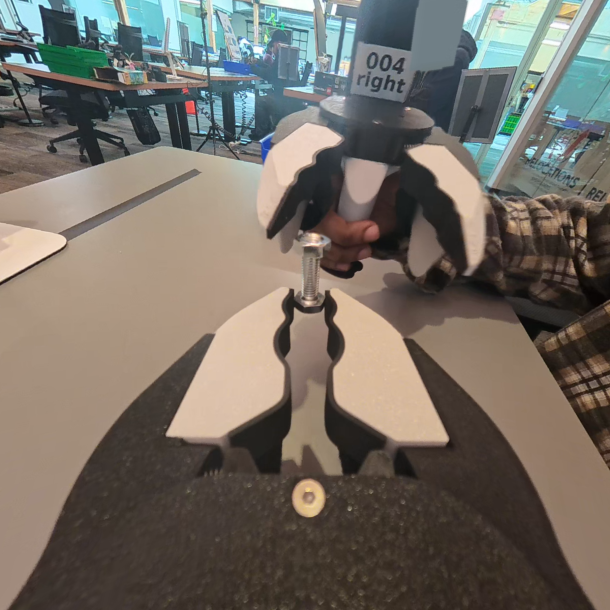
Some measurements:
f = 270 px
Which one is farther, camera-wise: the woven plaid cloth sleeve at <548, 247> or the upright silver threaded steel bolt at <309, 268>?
woven plaid cloth sleeve
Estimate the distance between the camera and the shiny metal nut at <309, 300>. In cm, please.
12.5
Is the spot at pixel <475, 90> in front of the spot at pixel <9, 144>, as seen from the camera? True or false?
true
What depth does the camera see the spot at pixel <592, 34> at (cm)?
277.2
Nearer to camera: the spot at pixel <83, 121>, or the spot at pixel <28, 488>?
spot at pixel <28, 488>
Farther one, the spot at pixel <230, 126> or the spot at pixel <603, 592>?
spot at pixel <230, 126>
